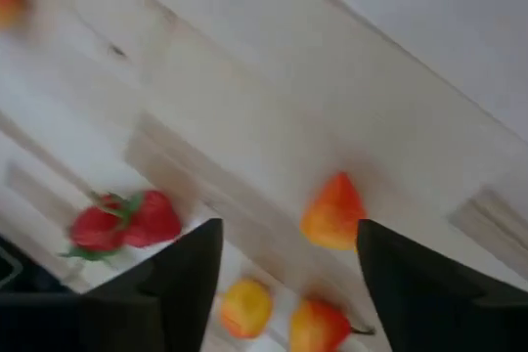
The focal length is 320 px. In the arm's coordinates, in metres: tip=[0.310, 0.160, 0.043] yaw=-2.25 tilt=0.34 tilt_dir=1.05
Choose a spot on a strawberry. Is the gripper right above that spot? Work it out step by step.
Strawberry: at (154, 224)
Going straight down, the gripper lands at: (318, 174)
Offset right in the image ≈ -0.084 m
Offset up in the image ≈ -0.032 m
Image right, in the arm's axes = (cos(yaw), sin(yaw)) = (cos(-2.25), sin(-2.25)) = (-0.628, -0.778)
Image up, in the arm's axes = (-sin(yaw), cos(yaw)) = (0.778, -0.628)
Move = offset right · image right + offset up · image up = -0.084 · (-0.628, -0.778) + (-0.032) · (0.778, -0.628) = (0.028, 0.085) m
New position = tip + move = (0.310, 0.160) + (0.028, 0.085) = (0.338, 0.245) m
Length of the move = √(0.028² + 0.085²) = 0.089 m
Lined up (within 0.02 m)? 0.089 ≥ 0.02, so no
